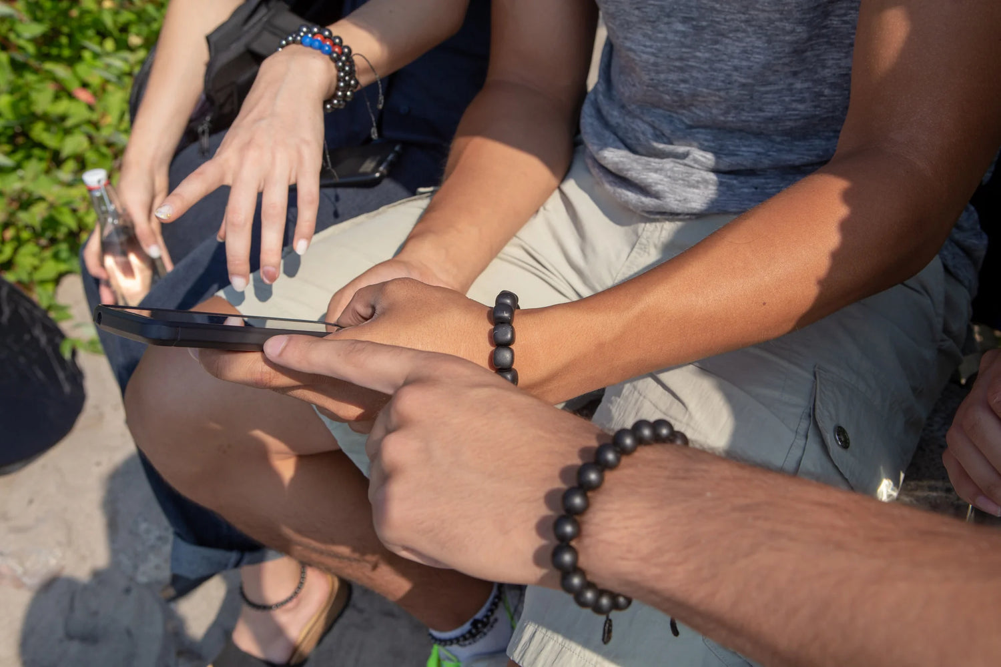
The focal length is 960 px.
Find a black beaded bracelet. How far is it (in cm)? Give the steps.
Pixel: (580, 505)
Opposite edges: (576, 601), (638, 421)
Size in the image = sqrt((638 - 576)**2 + (601 - 421)**2) = 190 px
Physical size ~ 7.7 cm
Depth = focal length * physical size / size in the image = 960 * 7.7 / 190 = 38.9 cm
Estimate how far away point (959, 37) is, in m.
0.450
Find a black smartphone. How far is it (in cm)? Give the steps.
Pixel: (202, 327)
Opposite edges: (94, 323), (336, 329)
Size in the image = sqrt((336 - 94)**2 + (329 - 323)**2) = 242 px
Physical size ~ 11.2 cm
Depth = focal length * physical size / size in the image = 960 * 11.2 / 242 = 44.4 cm
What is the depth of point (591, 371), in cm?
49.5
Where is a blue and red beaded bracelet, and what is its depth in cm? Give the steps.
Pixel: (336, 56)
Opposite edges: (303, 24), (354, 96)
Size in the image = sqrt((354 - 303)**2 + (96 - 24)**2) = 88 px
Physical size ~ 5.7 cm
Depth = focal length * physical size / size in the image = 960 * 5.7 / 88 = 62.2 cm
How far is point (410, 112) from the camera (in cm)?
74.7
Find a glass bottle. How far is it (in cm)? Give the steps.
Pixel: (120, 243)
Opposite edges: (93, 169), (141, 299)
Size in the image = sqrt((141 - 93)**2 + (299 - 169)**2) = 139 px
Physical size ~ 10.6 cm
Depth = focal length * physical size / size in the image = 960 * 10.6 / 139 = 73.2 cm
